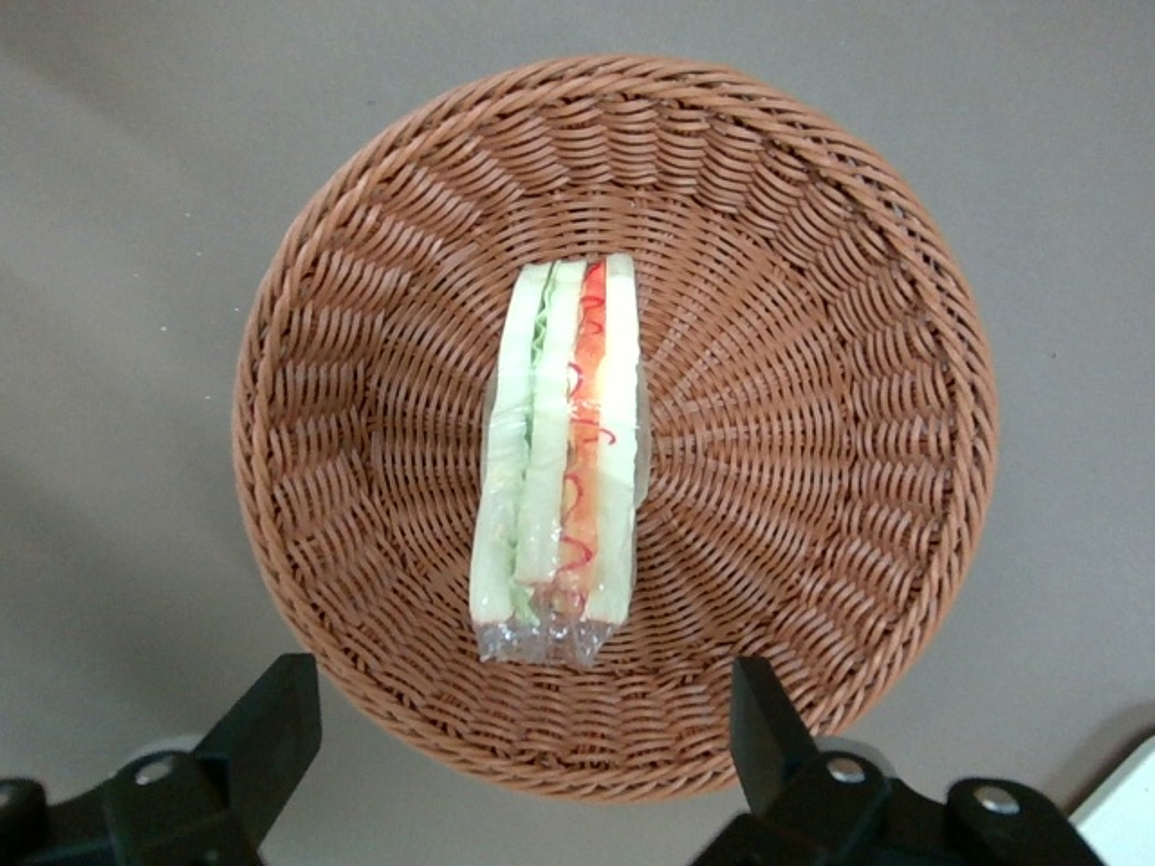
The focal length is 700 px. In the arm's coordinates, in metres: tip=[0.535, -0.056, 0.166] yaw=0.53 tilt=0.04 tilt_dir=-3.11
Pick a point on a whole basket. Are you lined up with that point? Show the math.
Whole basket: at (816, 347)
Where the gripper would land: (543, 606)
Gap right in the image ≈ 0.109 m
Gap up in the image ≈ 0.071 m
Image right, in the arm's axes = (cos(yaw), sin(yaw)) = (cos(0.53), sin(0.53)) = (0.863, 0.506)
Image up, in the arm's axes = (-sin(yaw), cos(yaw)) = (-0.506, 0.863)
Move = gap right * image right + gap up * image up = 0.109 * (0.863, 0.506) + 0.071 * (-0.506, 0.863) = (0.058, 0.116) m
Goal = tip + move = (0.535, -0.056) + (0.058, 0.116) = (0.593, 0.060) m
Distance to move = sqrt(0.058^2 + 0.116^2) = 0.130 m
Lined up (within 0.02 m)? 0.130 >= 0.02, so no
